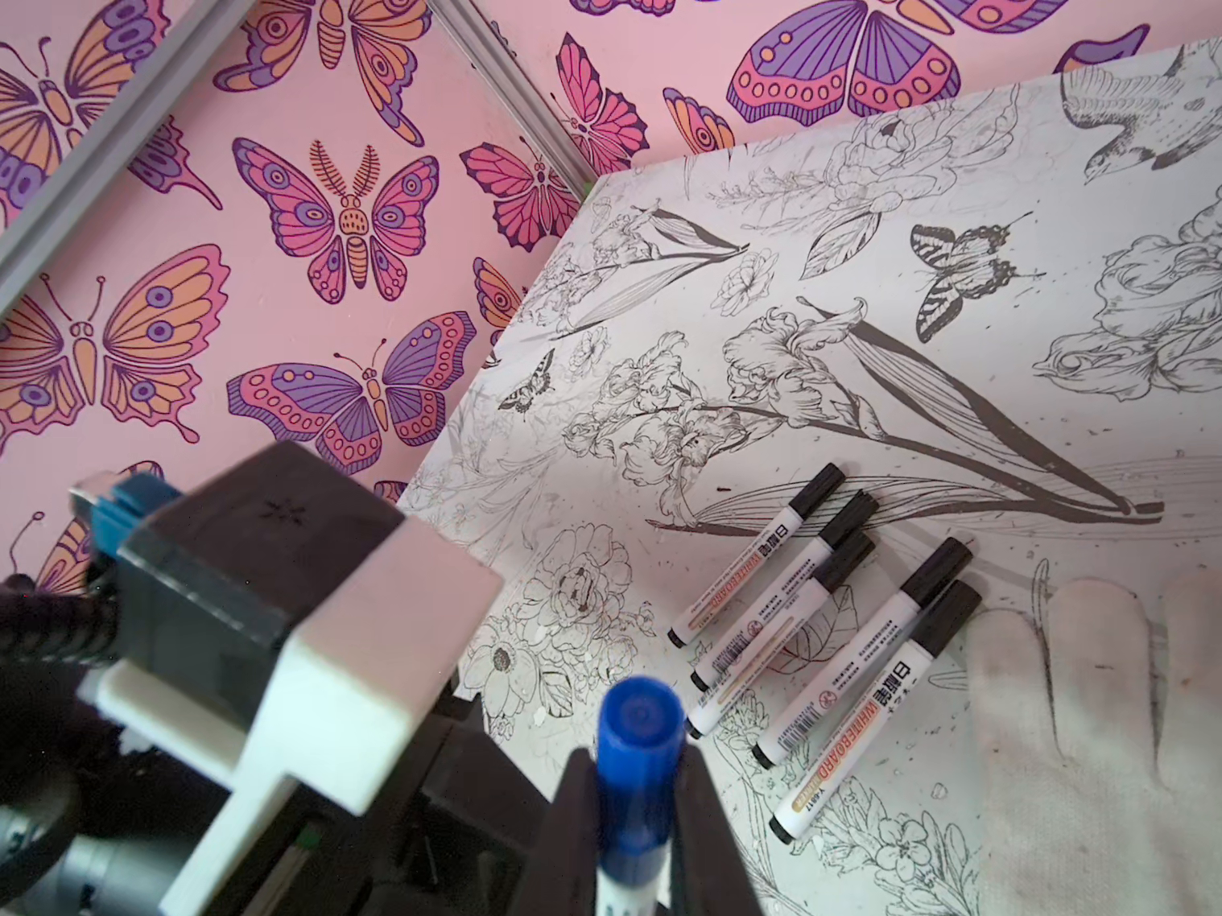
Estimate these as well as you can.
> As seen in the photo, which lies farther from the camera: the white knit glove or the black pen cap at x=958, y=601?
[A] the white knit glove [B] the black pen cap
[B] the black pen cap
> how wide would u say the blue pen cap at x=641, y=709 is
0.4 inches
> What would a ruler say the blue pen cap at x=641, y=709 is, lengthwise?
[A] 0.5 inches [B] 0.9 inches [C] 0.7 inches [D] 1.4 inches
[D] 1.4 inches
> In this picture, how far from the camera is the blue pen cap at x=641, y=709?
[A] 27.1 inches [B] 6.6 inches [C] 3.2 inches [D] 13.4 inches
[C] 3.2 inches
